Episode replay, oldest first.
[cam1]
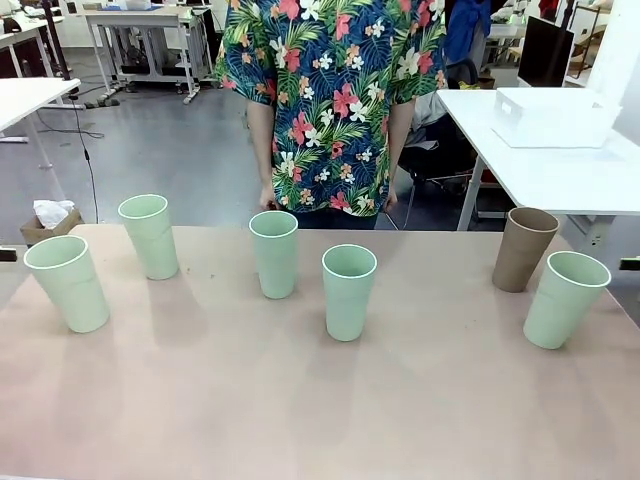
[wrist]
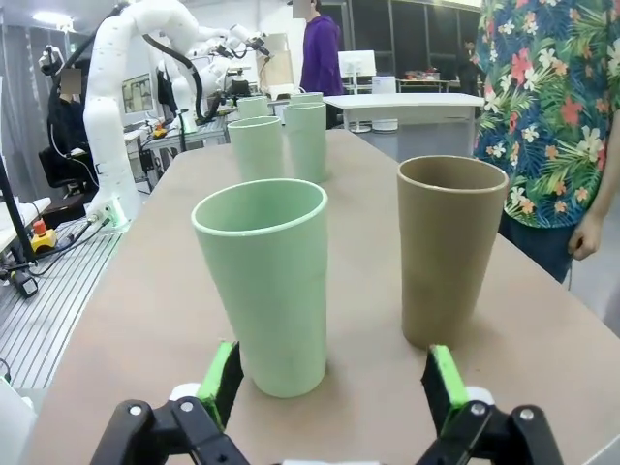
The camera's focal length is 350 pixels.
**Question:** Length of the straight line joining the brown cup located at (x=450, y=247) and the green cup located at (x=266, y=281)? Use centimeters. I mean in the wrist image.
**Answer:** Estimated: 13.3 centimetres.

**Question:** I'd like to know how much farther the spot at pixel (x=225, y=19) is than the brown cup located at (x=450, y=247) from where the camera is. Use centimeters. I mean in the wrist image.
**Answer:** It's 454.2 centimetres farther away.

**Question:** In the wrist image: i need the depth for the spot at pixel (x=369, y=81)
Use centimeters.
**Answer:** The camera is 498.8 centimetres from the spot at pixel (x=369, y=81).

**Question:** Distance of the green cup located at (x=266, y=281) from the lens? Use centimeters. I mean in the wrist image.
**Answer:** Close to 20.1 centimetres.

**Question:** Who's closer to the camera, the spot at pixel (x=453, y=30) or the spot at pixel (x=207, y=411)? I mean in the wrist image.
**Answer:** Closer: the spot at pixel (x=207, y=411)

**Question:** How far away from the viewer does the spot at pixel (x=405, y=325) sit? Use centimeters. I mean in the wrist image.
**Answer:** Somewhere near 31.5 centimetres.

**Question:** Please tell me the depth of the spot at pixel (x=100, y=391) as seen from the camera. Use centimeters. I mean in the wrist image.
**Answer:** I'd say 28.1 centimetres.

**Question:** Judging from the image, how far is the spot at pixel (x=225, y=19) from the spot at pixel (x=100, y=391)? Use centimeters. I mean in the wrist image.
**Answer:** Straight line: 604.3 centimetres.

